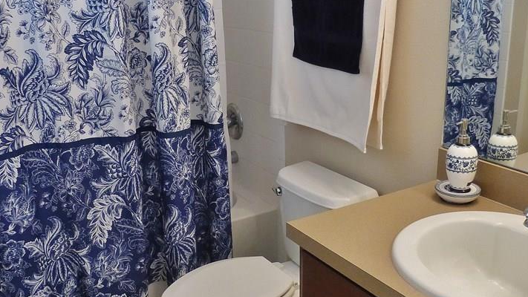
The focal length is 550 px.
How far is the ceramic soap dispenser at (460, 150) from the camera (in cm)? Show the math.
Endpoints: (467, 119), (456, 191)
Real size: about 19.3 cm
Size in pixels = sqrt((467 - 456)^2 + (191 - 119)^2) = 73 px
Depth = focal length * real size / size in pixels = 550 * 19.3 / 73 = 145.4 cm
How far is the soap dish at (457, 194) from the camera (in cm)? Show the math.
Endpoints: (434, 190), (480, 193)
Real size: about 12.6 cm
Size in pixels = sqrt((480 - 434)^2 + (193 - 190)^2) = 46 px
Depth = focal length * real size / size in pixels = 550 * 12.6 / 46 = 150.7 cm
